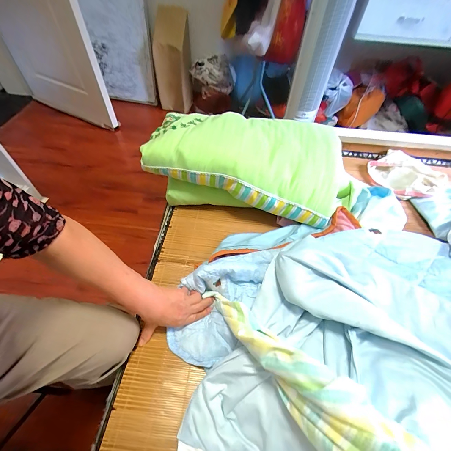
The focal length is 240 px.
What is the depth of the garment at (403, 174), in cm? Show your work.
Endpoints: (372, 160), (435, 194)
True span ~ 23.5 cm
Apparent span = sqrt((435 - 372)**2 + (194 - 160)**2) = 72 px
Distance from the camera = focal length * true span / apparent span = 240 * 23.5 / 72 = 78.3 cm
